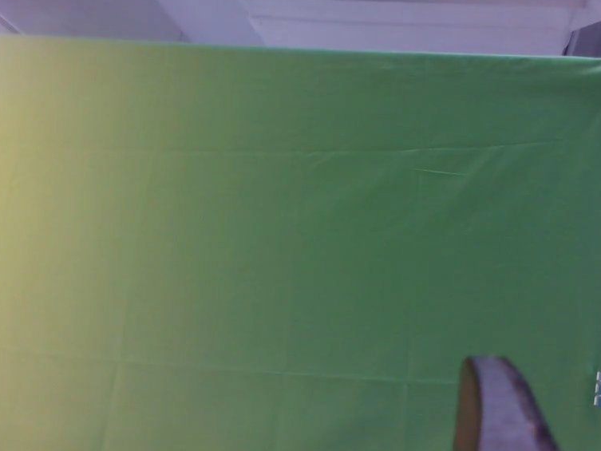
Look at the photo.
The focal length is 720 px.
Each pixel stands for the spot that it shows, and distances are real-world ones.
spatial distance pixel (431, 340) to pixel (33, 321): 459 mm
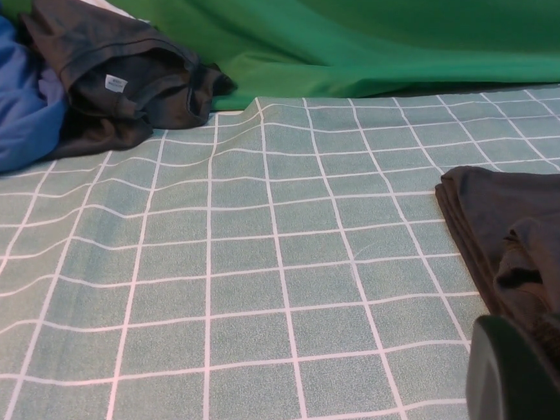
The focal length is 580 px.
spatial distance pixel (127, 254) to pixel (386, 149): 245 mm
